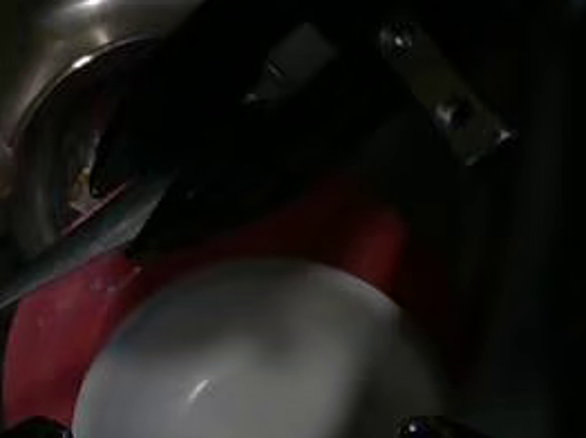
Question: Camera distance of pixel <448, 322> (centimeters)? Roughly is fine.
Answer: 39 cm.

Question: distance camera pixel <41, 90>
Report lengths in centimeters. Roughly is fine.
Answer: 60 cm.

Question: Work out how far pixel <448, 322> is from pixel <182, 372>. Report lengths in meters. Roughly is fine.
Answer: 0.11 m.

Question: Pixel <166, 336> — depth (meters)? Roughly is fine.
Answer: 0.40 m.

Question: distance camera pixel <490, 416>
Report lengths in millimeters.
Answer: 221 mm.

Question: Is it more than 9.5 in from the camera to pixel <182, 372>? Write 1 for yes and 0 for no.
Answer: 1

